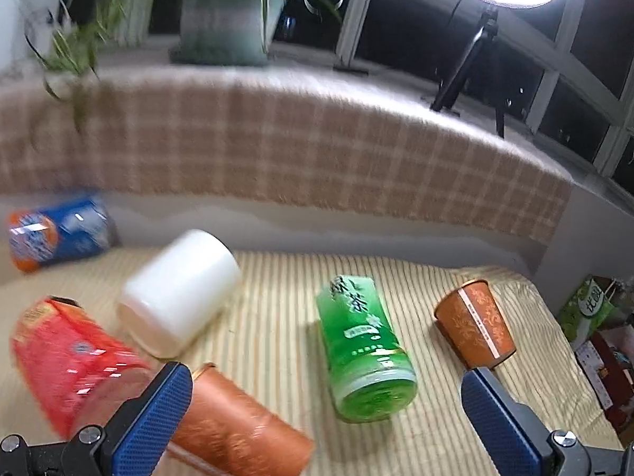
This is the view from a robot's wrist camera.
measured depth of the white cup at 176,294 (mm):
221
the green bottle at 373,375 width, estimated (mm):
55
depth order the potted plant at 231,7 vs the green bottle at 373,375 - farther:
potted plant
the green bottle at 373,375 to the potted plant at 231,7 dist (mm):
402
